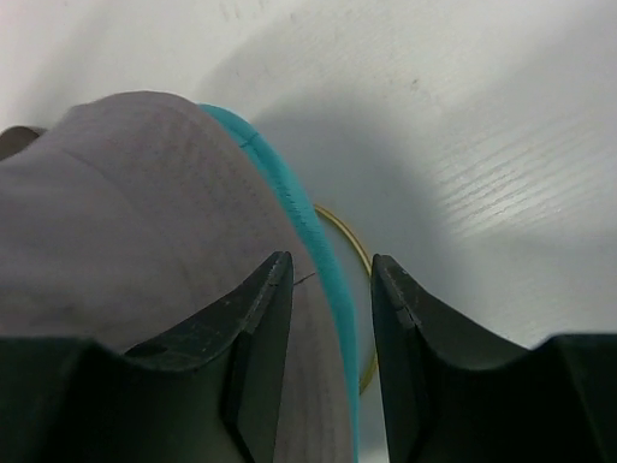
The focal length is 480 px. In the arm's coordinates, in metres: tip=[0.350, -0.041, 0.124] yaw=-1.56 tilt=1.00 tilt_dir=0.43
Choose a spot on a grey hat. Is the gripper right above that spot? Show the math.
Grey hat: pixel (106, 223)
Going straight down, the gripper lands at: (447, 235)
Error right in the picture ≈ -0.074 m
Error up in the picture ≈ 0.010 m
Picture right, in the arm's axes = (cos(yaw), sin(yaw)) = (cos(-1.56), sin(-1.56)) = (0.011, -1.000)
Picture up, in the arm's axes = (-sin(yaw), cos(yaw)) = (1.000, 0.011)
Move = error right × picture right + error up × picture up = -0.074 × (0.011, -1.000) + 0.010 × (1.000, 0.011) = (0.009, 0.074) m
Target = tip + move = (0.350, -0.041) + (0.009, 0.074) = (0.359, 0.033) m
Distance to move = √(0.009² + 0.074²) = 0.075 m
Lined up (within 0.02 m)? 0.075 ≥ 0.02, so no
